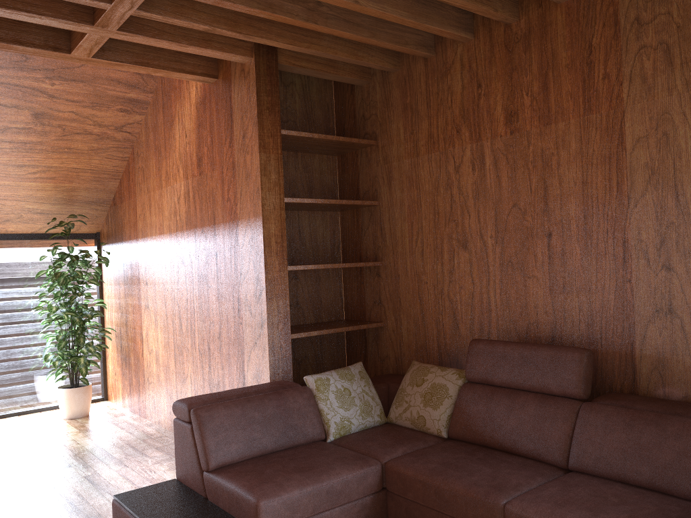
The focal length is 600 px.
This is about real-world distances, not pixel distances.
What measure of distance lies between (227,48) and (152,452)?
254 centimetres

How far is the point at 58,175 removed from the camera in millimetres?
4721

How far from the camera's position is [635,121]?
2472 mm

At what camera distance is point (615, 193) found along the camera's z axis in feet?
8.37

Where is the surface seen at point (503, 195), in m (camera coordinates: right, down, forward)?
(0.74, -0.33, 3.00)

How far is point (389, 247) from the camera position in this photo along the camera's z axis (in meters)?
3.68

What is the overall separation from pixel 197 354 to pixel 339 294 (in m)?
1.01

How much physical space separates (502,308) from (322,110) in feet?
6.08

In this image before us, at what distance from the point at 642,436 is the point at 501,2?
1991mm

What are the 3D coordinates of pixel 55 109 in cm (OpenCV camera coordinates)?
(-209, -107, 417)

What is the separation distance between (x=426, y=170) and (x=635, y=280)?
134 cm

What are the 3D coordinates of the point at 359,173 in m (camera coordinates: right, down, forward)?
(0.03, -0.58, 3.89)

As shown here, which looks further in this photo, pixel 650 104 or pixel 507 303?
pixel 507 303

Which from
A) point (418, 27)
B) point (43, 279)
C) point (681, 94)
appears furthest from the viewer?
point (43, 279)

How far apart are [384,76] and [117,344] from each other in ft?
10.9

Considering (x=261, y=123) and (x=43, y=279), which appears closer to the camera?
(x=261, y=123)

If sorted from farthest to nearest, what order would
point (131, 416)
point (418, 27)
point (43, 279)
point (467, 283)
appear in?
point (43, 279) → point (131, 416) → point (467, 283) → point (418, 27)

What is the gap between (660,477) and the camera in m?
2.07

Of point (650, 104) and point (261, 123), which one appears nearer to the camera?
point (650, 104)

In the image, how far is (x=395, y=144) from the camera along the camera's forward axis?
3.61 m

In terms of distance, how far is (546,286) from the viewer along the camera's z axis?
2.83m

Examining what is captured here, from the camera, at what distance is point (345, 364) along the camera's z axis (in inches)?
160

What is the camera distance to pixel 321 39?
3194 millimetres
